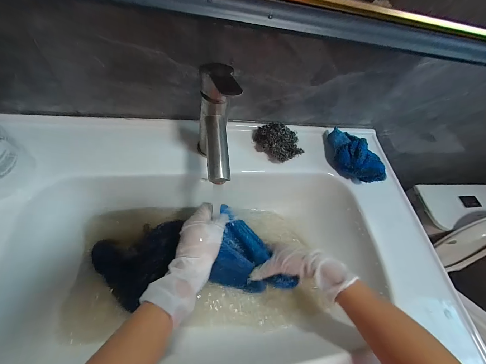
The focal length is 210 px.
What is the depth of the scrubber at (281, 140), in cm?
42.1
